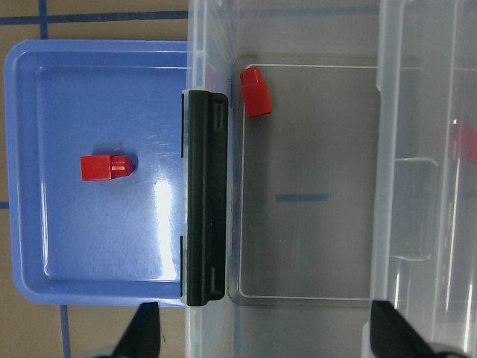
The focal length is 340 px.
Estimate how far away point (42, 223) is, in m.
0.463
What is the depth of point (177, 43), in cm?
41.7
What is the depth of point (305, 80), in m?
0.443
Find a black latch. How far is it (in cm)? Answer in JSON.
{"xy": [207, 115], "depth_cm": 28.1}
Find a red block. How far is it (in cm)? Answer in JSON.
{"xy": [106, 167], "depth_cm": 42.6}
